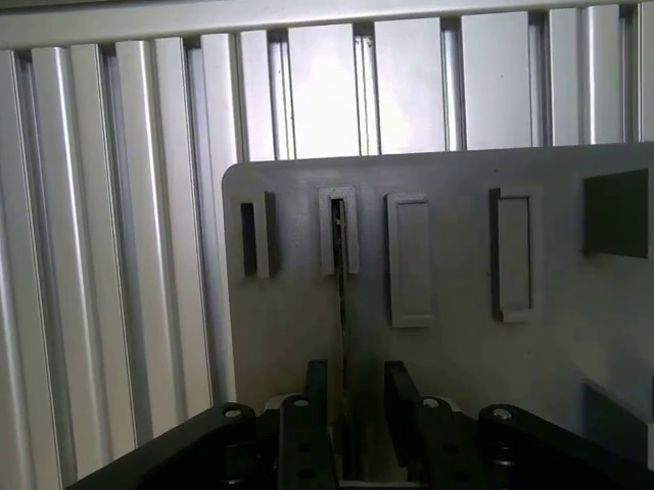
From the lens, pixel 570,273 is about 17.9 cm away.
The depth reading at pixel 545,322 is 18.1 cm.
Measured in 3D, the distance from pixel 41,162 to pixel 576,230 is 25.2 cm.
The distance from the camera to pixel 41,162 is 19.2 cm.
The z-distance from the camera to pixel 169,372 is 19.4 cm.
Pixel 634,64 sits 18.2 cm from the camera.
